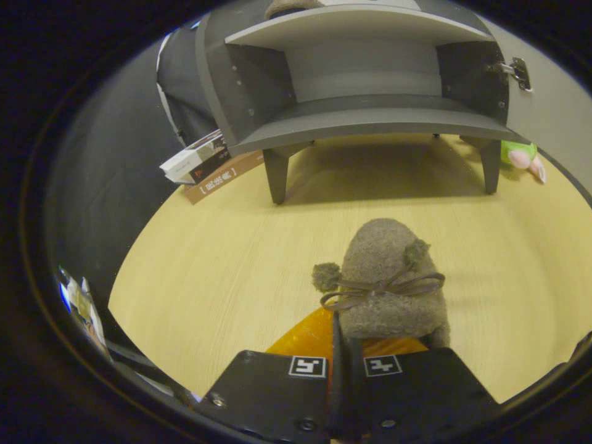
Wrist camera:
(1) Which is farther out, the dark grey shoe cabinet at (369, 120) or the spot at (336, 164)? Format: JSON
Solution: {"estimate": "spot at (336, 164)"}
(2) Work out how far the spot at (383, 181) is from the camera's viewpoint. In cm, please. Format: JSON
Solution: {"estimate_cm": 29.9}
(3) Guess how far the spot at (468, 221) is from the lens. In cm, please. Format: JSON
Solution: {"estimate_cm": 18.9}
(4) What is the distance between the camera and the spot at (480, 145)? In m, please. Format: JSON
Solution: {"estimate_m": 0.178}
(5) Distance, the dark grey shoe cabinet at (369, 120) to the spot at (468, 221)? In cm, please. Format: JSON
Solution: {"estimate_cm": 19.0}
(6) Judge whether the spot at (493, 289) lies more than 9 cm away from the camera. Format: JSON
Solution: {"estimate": true}
